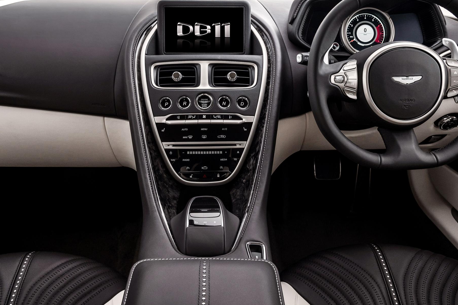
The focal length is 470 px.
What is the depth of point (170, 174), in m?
1.005
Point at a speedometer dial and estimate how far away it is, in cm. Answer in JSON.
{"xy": [367, 29], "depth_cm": 96.0}
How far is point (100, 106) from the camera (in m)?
1.035
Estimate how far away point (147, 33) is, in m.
0.990
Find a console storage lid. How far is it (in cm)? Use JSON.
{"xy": [202, 298], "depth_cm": 68.8}
